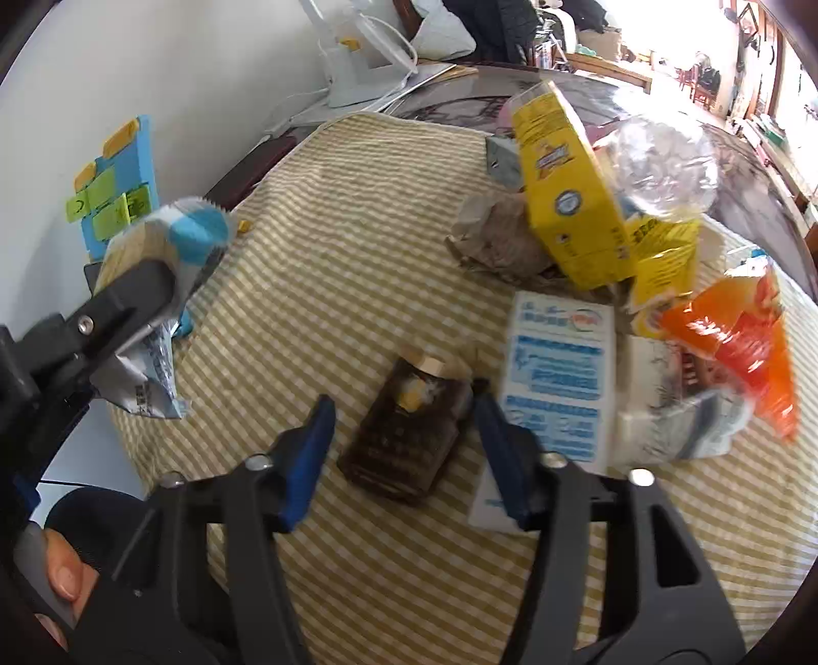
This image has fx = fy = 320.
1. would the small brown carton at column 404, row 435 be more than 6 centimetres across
No.
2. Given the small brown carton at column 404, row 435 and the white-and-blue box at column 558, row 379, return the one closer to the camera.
white-and-blue box
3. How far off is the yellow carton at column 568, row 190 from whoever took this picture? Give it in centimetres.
10.7
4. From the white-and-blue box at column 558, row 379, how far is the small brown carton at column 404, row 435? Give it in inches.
3.0
